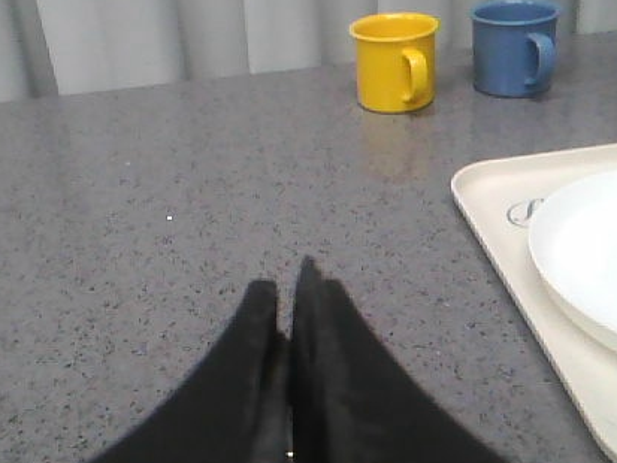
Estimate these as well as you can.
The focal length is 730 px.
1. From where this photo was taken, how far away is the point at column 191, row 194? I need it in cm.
Roughly 52.7 cm from the viewpoint.
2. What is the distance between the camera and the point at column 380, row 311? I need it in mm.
Approximately 394 mm.
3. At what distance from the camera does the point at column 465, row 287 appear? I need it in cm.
I'd estimate 40.7 cm.
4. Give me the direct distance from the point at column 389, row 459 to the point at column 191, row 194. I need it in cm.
Somewhere around 46.7 cm.
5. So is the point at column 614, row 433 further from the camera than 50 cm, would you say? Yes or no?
No
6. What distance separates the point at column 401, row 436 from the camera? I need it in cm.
Roughly 7.6 cm from the viewpoint.
